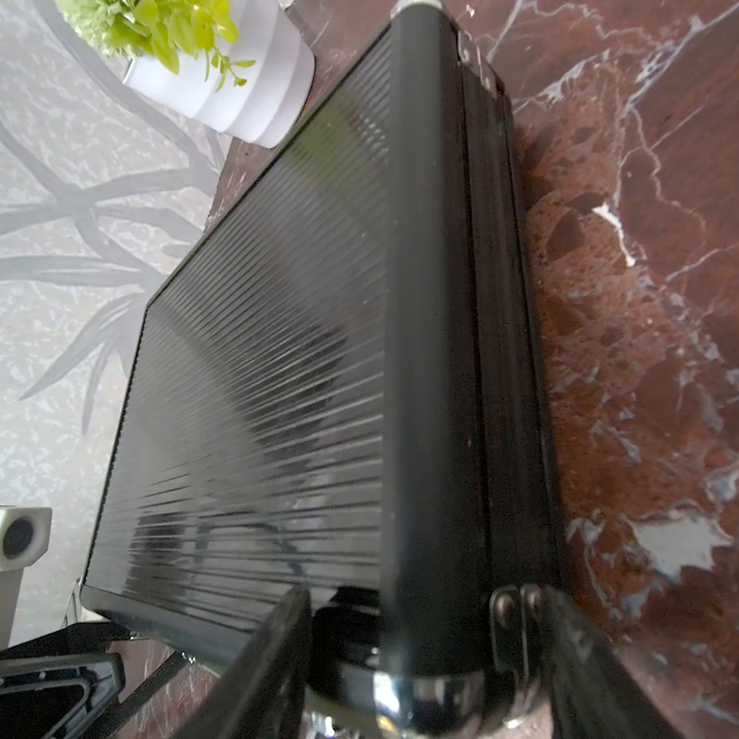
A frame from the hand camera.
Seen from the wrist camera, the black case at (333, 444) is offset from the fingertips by 2.6 cm left.
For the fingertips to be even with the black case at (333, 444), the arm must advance 3.4 cm.
